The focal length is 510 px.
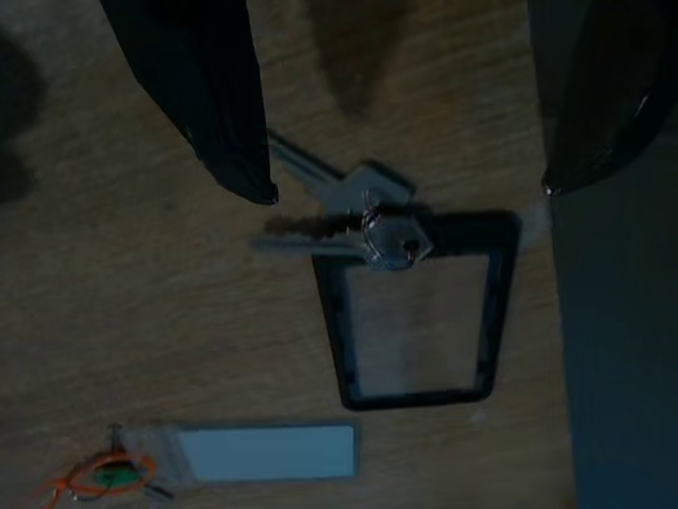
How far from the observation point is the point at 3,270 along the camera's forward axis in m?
0.178

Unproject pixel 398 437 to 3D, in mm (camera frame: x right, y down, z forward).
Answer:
(30, 92, 258)

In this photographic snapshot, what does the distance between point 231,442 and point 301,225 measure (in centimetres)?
14.2

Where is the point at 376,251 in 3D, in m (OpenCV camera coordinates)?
(0.012, -0.001, 0.168)

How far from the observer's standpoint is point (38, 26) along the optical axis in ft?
0.411

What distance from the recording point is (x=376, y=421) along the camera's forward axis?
0.814ft

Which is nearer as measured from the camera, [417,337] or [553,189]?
[553,189]

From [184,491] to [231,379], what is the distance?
114mm

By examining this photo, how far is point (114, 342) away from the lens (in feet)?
0.670

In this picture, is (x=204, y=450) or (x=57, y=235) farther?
(x=204, y=450)

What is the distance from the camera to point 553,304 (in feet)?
0.642

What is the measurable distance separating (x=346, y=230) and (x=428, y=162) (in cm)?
3.4

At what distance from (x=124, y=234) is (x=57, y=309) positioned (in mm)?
48

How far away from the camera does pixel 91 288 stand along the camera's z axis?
0.605 feet

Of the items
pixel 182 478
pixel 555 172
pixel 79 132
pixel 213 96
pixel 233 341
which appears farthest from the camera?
pixel 182 478

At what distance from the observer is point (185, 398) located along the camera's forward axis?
23.0 centimetres

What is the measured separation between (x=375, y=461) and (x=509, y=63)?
21.6cm

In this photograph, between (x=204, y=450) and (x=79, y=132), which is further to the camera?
(x=204, y=450)

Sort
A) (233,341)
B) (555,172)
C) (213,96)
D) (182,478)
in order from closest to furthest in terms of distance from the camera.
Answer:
1. (213,96)
2. (555,172)
3. (233,341)
4. (182,478)

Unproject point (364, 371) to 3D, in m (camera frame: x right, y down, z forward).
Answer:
(0.011, 0.050, 0.221)

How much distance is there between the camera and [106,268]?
0.178 m

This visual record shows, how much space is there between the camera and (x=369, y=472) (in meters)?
0.282

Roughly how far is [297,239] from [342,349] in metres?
0.061
